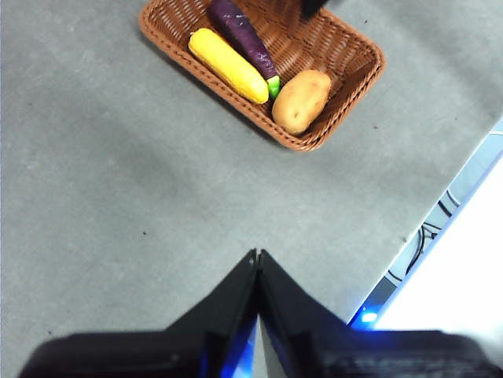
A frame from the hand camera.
Measure the straight-line distance from the tan potato @ (300, 101) to the yellow corn cob @ (229, 64). Use cm. 10.4
Jaw opening for the tan potato, in cm? 6.0
What depth would a depth sensor at the camera report for the yellow corn cob, in cm? 46.0
